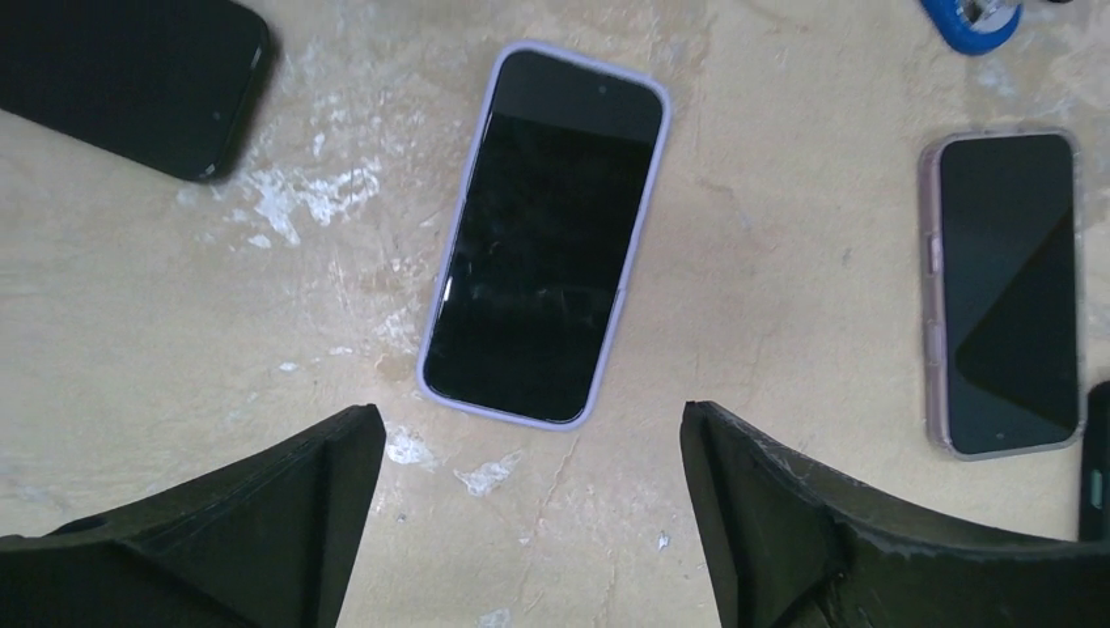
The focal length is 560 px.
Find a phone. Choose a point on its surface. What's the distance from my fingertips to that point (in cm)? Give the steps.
Where the fingertips would meet: at (533, 414), depth ≈ 14.8 cm
Phone: at (576, 114), depth ≈ 22.6 cm
Forward = object depth - fingertip depth = 22.6 - 14.8 = 7.8 cm
Right of the fingertips ≈ 1.3 cm
Down from the fingertips ≈ -10.8 cm
Straight-line distance = √(forward² + right² + down²) = √(7.8² + 1.3² + (-10.8)²) = 13.4 cm
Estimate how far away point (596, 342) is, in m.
0.235
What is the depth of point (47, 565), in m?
0.051
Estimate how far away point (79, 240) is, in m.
0.220
